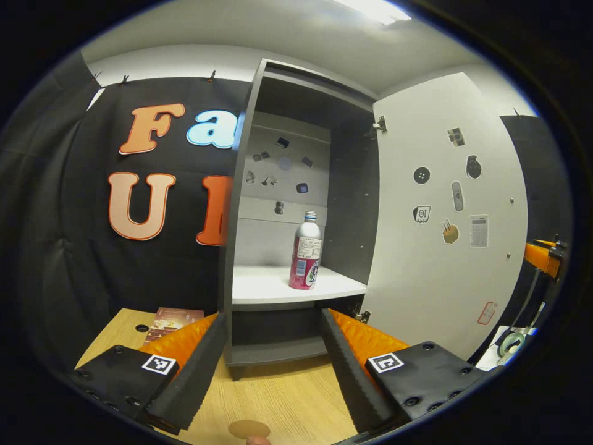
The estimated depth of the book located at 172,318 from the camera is 45.6 cm.
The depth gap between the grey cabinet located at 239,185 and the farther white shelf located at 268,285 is 9.1 cm.
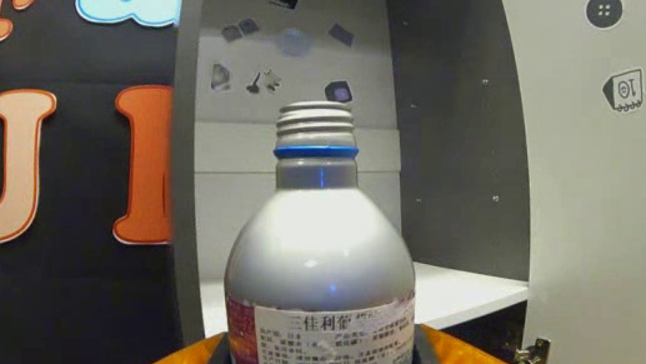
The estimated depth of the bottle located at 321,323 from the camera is 9.7 cm.
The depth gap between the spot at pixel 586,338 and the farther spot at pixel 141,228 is 29.8 cm.
